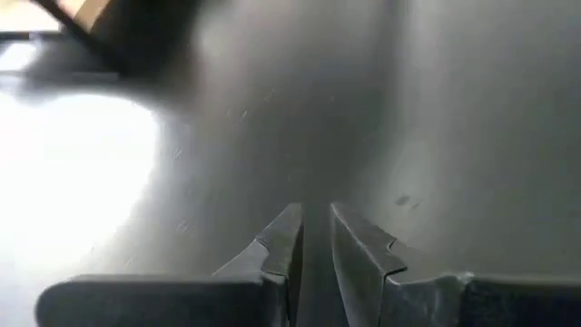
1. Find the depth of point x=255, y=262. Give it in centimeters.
6cm
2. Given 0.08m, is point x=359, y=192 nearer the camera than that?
No
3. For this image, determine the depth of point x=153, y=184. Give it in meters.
0.16m
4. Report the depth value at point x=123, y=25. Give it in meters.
0.24m
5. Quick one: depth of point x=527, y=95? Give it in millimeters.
131mm
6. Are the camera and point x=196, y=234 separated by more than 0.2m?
No
